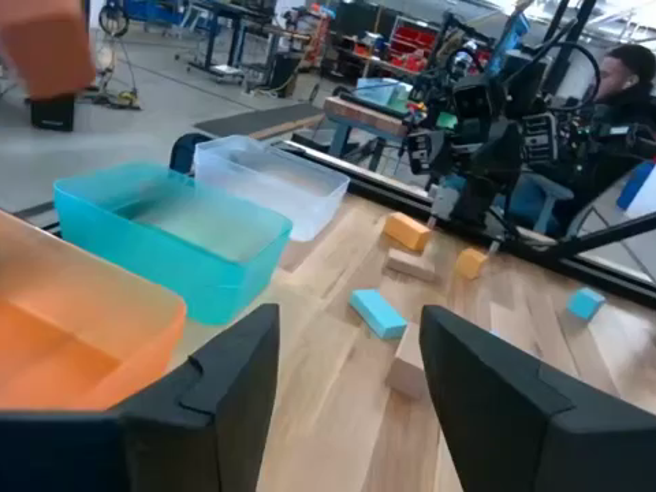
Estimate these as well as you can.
1. sideways and vertical correction to aim the gripper at the orange tray at (x=21, y=327) (millimetres)? No need to be exact.
219 millimeters left and 100 millimeters down
2. distance from fingertips to the teal block at (x=379, y=315) (millimetres)? No need to be exact.
325 millimeters
